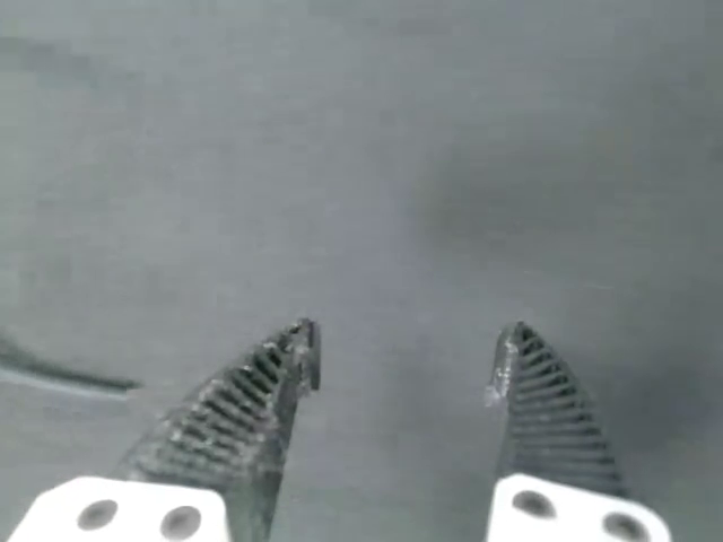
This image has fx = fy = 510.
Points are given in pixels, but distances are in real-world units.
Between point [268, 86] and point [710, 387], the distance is 18 cm.
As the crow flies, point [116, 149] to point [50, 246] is 4 cm.
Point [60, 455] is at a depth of 19 cm.
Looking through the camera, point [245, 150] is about 16 cm away.
